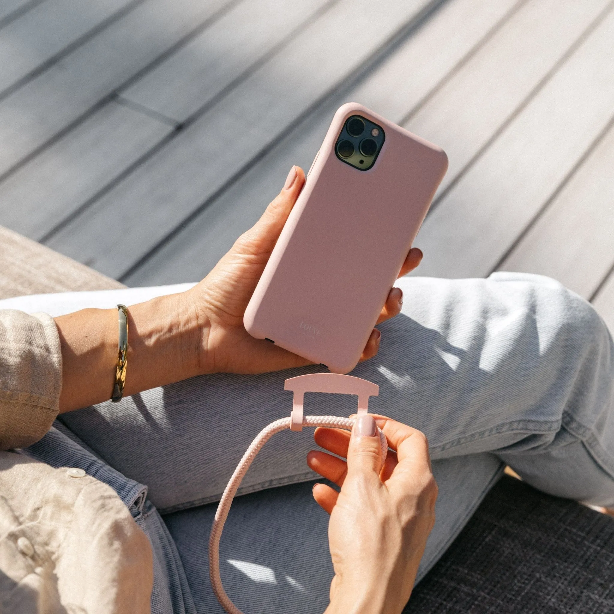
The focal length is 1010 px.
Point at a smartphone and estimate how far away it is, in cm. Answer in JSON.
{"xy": [346, 239], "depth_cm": 64.1}
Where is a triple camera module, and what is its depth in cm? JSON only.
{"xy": [360, 142], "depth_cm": 64.3}
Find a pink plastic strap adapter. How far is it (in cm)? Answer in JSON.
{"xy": [328, 387], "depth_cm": 58.2}
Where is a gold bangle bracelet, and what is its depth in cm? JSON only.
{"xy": [121, 354], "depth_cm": 63.4}
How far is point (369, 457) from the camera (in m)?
0.54
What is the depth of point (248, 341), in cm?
65.3
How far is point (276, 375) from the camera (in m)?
0.64
